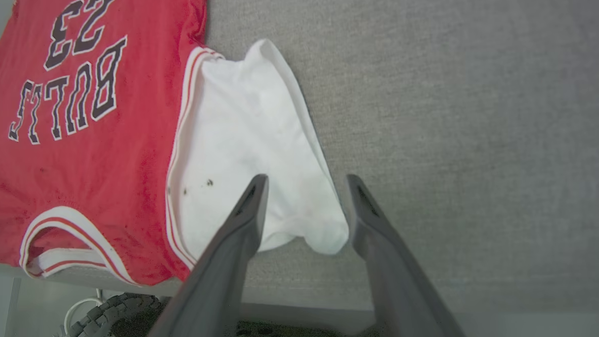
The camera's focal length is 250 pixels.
Is the spot at pixel x=467, y=169 or is the spot at pixel x=230, y=40 the farther one from the camera?
=> spot at pixel x=230, y=40
whats closer to the camera the spot at pixel x=572, y=274 or the striped collar located at x=70, y=231
=> spot at pixel x=572, y=274
Which one is closer up, the spot at pixel x=554, y=200 or the spot at pixel x=141, y=258?
=> spot at pixel x=554, y=200
the depth at the spot at pixel x=325, y=79? Measure in centimeters.
=> 14.8
